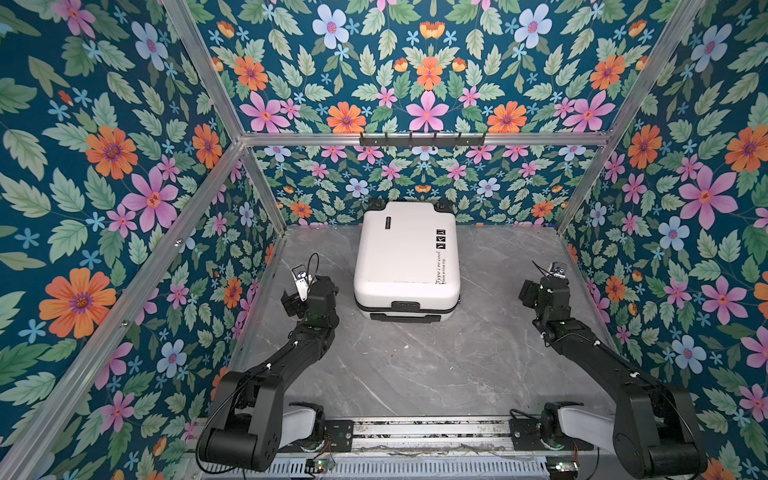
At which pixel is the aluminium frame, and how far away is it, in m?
(131, 293), 0.574 m
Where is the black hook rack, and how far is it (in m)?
(385, 141), 0.933 m
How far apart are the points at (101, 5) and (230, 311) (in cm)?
75.4
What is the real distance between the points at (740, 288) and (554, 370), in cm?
44.7
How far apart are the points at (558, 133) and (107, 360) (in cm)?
124.9
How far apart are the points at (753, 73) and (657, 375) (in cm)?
72.5
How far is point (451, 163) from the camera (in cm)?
104.0
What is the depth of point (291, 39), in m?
0.747
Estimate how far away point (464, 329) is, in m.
0.939
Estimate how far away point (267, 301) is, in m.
1.019
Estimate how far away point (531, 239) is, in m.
1.189
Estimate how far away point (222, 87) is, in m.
0.833
